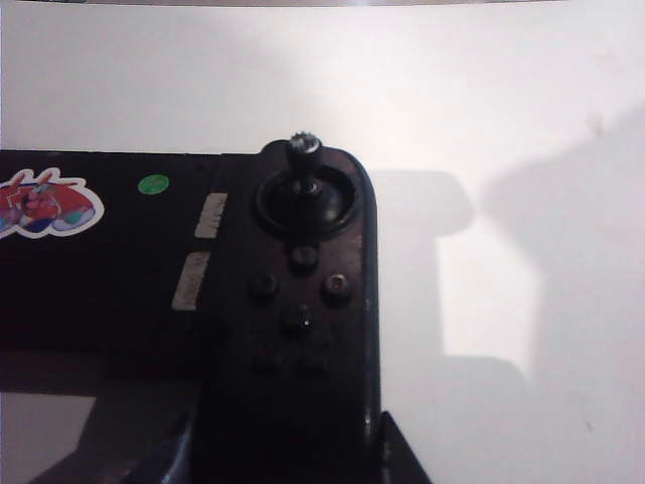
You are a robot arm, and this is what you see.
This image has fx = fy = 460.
closest between the point at column 247, row 280 and the point at column 359, row 54 ... point at column 247, row 280
depth to the point at column 195, row 97 (cm) ... 22.6
depth reading for the point at column 22, row 195 (cm) ... 15.0
the point at column 359, row 54–the point at column 247, row 280 distance (cm) ... 17.6
the point at column 303, row 406 distance from viewpoint (cm) ... 9.0
